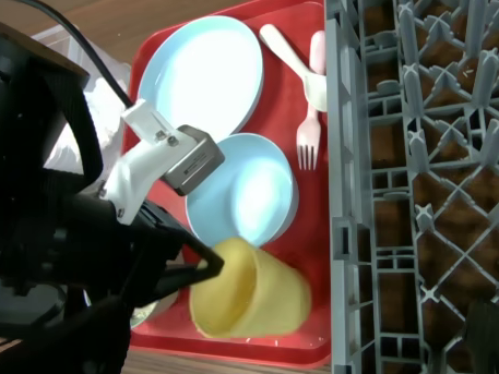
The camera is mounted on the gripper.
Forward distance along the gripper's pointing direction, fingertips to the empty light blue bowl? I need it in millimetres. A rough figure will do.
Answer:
279 mm
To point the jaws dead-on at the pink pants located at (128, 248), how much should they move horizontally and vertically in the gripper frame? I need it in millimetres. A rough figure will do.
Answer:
not in frame
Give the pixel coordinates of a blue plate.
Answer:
(200, 70)
